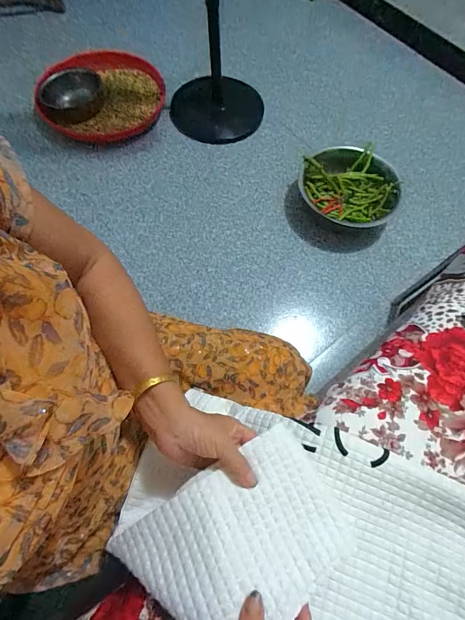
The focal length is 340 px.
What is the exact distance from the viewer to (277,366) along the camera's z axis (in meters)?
0.515

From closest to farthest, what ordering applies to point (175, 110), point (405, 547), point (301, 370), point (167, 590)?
1. point (167, 590)
2. point (405, 547)
3. point (301, 370)
4. point (175, 110)

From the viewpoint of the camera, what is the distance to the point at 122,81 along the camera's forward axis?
4.008 ft

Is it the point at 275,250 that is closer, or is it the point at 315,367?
the point at 315,367

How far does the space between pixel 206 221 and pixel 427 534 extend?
931 mm

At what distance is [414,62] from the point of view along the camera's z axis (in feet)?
4.264

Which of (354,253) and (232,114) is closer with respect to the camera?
(354,253)

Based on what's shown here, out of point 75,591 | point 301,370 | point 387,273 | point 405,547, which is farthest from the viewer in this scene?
point 387,273

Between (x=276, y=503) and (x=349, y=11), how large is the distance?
1767 millimetres

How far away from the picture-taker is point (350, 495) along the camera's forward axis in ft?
1.248

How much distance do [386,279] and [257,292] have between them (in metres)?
0.401

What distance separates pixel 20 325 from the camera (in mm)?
227

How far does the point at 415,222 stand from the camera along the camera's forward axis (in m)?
1.095

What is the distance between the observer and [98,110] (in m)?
1.156

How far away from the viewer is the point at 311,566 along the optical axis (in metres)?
0.333

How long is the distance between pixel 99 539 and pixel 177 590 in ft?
0.472

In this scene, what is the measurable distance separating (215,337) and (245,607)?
318 millimetres

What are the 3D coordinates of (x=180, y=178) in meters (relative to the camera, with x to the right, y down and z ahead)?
(-0.175, -0.442, 1.130)

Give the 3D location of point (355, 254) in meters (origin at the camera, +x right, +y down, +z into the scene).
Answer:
(0.380, -0.173, 1.040)

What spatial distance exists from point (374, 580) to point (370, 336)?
2.228ft

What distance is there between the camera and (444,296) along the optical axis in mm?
522

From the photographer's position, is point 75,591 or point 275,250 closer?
point 75,591

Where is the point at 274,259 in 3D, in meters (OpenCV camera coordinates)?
(0.130, -0.157, 1.035)
